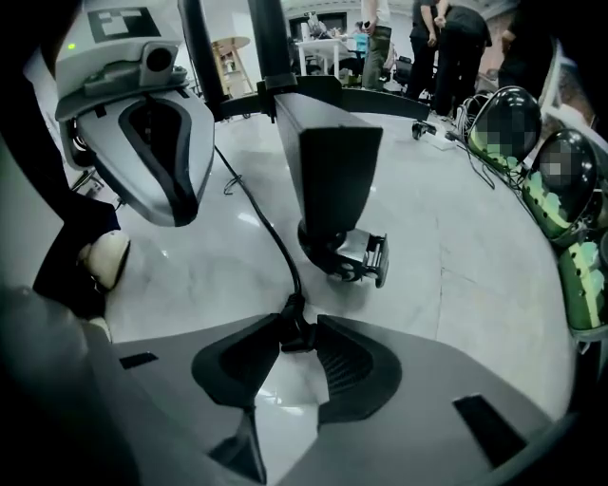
More than 7in between the camera and the point at (415,173)? True or false?
True
Tell me the distance from the viewpoint to the point at (245,177).
9in
Give me the direct distance from the point at (309,290) to the point at (245,177).
9in
Along the viewing direction, how far away is the point at (309,290)?
5in
Between the point at (401,272) and the point at (415,173), what's the distance?
9in
Looking at this photo, is the point at (381,180) or the point at (314,293) farther from where the picture was taken?
The point at (381,180)
What distance is the point at (401,272) from the camera at?
5in
I want to know how far the point at (381,180) is from the point at (314,293).
8in
